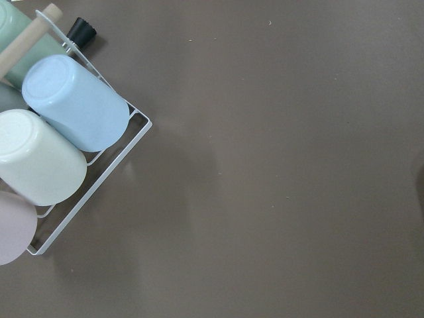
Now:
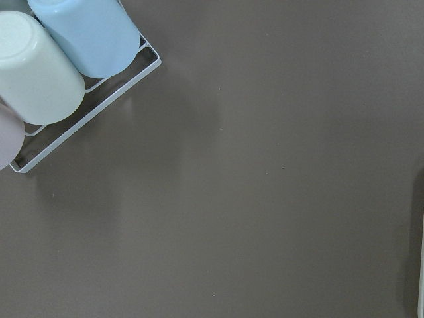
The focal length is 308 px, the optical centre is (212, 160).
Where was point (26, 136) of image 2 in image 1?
[38, 218]
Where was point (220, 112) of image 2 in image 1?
[216, 157]
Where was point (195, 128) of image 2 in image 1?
[195, 177]
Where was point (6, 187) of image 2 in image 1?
[26, 272]
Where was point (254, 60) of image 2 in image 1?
[236, 104]
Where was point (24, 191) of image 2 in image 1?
[43, 272]
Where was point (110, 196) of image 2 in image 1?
[127, 260]
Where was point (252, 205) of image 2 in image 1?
[265, 240]
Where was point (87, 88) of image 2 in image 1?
[88, 162]
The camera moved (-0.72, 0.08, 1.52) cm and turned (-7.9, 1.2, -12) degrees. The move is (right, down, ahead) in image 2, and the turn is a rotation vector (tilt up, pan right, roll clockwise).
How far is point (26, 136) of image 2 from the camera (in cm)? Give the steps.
Match in image 1: (38, 218)
Lens distortion: small
Corrected for the turn = (38, 218) rotated by (7.9, -1.2, 12) degrees = (27, 138)
Disparity in y = 138 - 136 = 2 px, too small to triangulate
Depth ≈ 38.7 cm
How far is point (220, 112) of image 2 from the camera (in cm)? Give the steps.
Match in image 1: (216, 157)
Lens distortion: small
Corrected for the turn = (216, 157) rotated by (7.9, -1.2, 12) degrees = (215, 115)
Disparity in x = 215 - 220 = -5 px, too small to triangulate
Depth ≈ 38.6 cm
